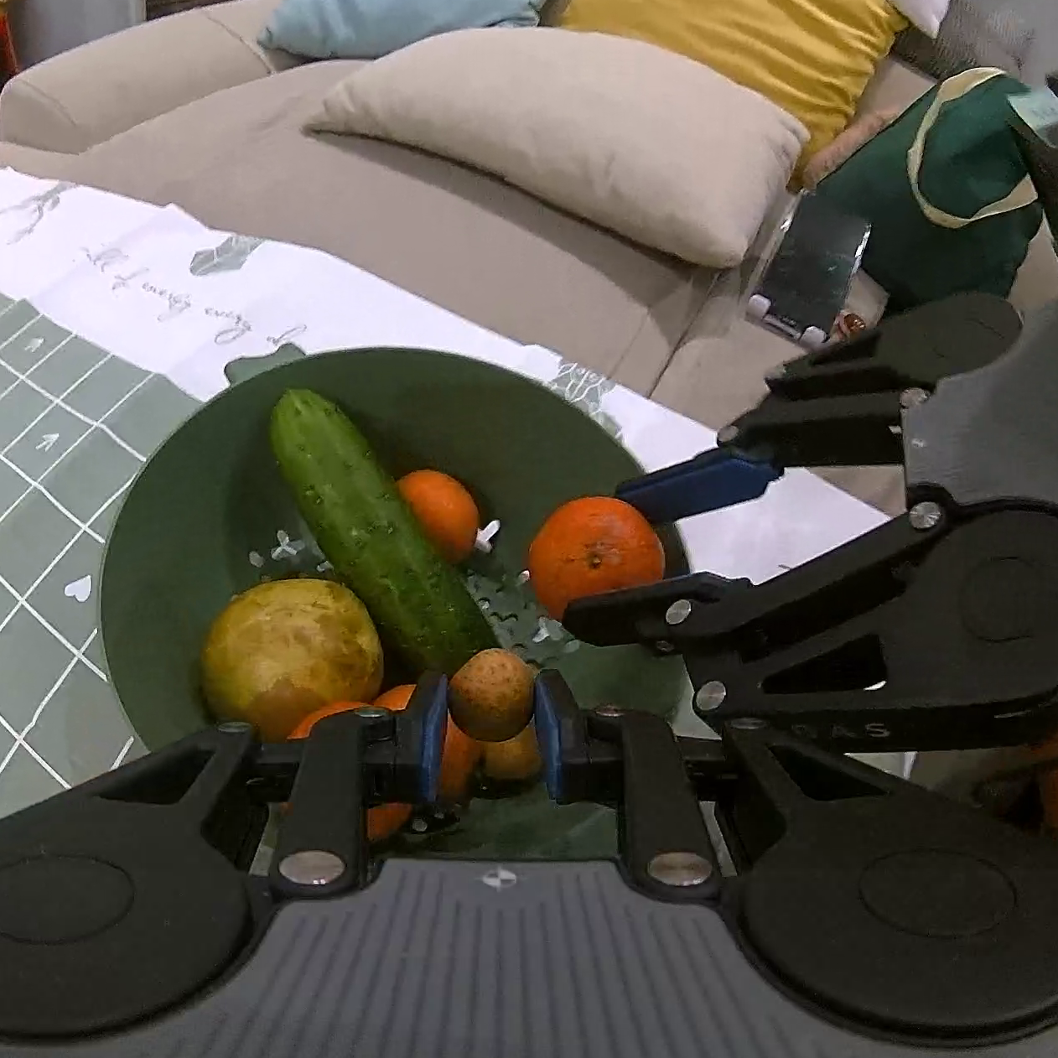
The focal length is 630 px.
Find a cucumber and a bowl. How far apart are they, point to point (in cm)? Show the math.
Cucumber: at (376, 547), depth ≈ 21.7 cm
Bowl: at (208, 524), depth ≈ 22.7 cm
Offset across the image ≈ 7.1 cm
Depth offset = 22.7 - 21.7 = 1.0 cm
Straight-line distance = √(offset across the image² + depth offset²) = √(7.1² + 1.0²) = 7.2 cm
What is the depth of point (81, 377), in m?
0.310
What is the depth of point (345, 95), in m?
0.481
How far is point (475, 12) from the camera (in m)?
0.633
